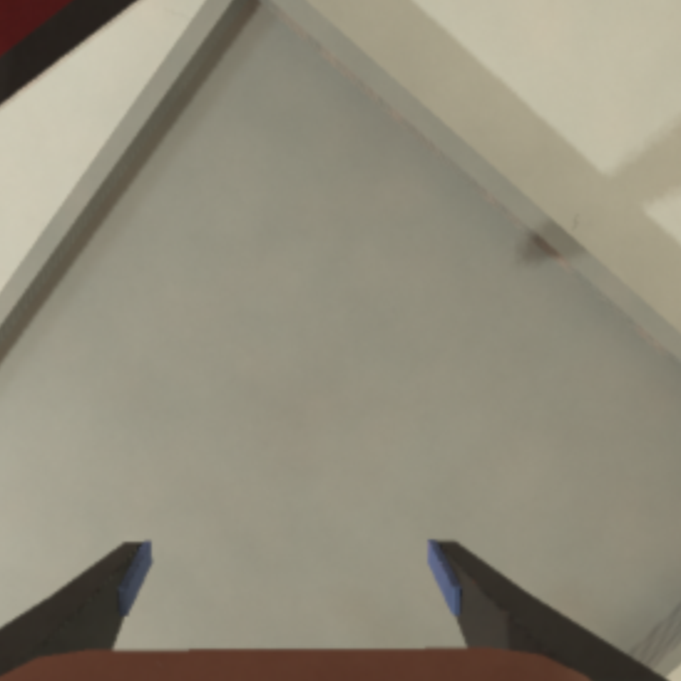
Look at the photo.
Prompt: I want to know how far the tray located at [316, 393] is from the camera. (Unit: cm) No need to be exact.
Response: 24 cm

Prompt: what depth is the spot at [48, 190] at
(Unit: cm) No need to be exact.
Response: 23 cm

Prompt: What is the true 3D distance from the spot at [85, 316] to the tray located at [316, 393] in cm? No need to be exact.
Response: 8 cm

Prompt: Estimate how far from the lens the spot at [379, 262] is. (Unit: cm) No need to be exact.
Response: 24 cm

